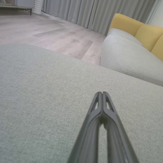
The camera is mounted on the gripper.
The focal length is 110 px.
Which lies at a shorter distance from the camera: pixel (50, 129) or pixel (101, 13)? Pixel (50, 129).
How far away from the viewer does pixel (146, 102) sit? 25.2cm.
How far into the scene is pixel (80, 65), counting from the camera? 35.7cm.
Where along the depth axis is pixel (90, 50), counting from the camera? 175.7cm.
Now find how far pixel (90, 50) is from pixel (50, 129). 170.1cm.
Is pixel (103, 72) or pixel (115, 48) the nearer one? Pixel (103, 72).
